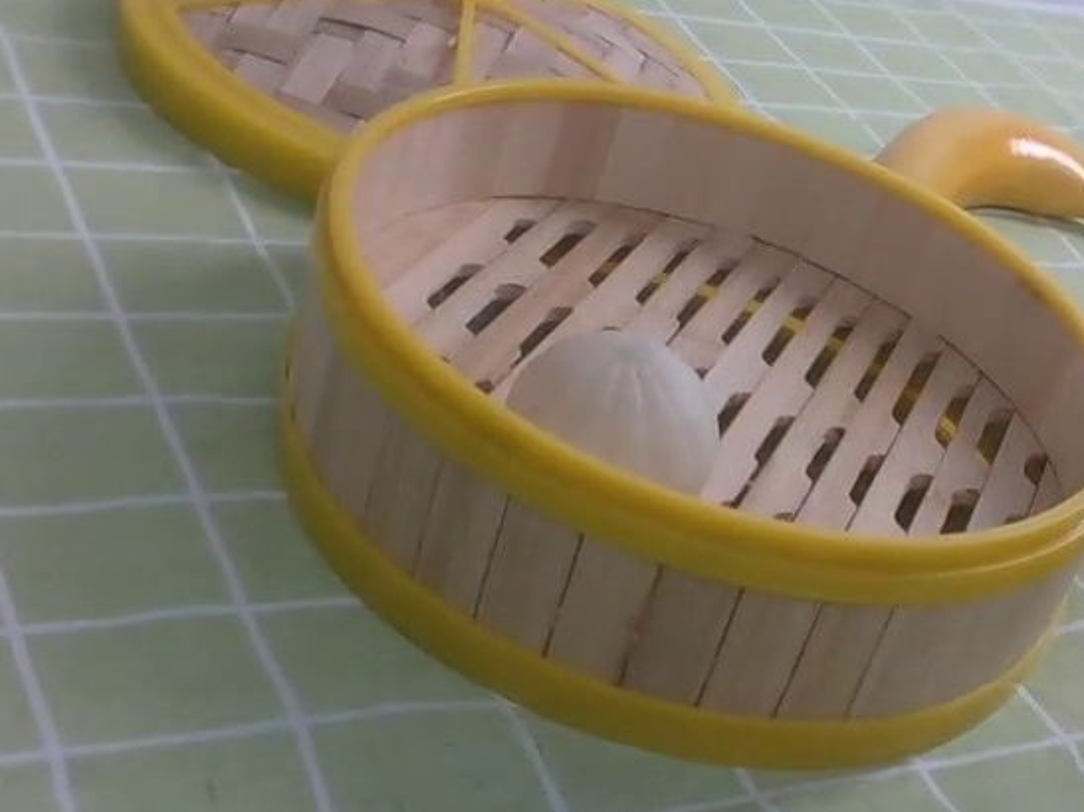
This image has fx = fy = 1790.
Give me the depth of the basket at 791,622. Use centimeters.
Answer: I'd say 38.4 cm.
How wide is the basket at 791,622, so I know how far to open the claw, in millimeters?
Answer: Approximately 188 mm.
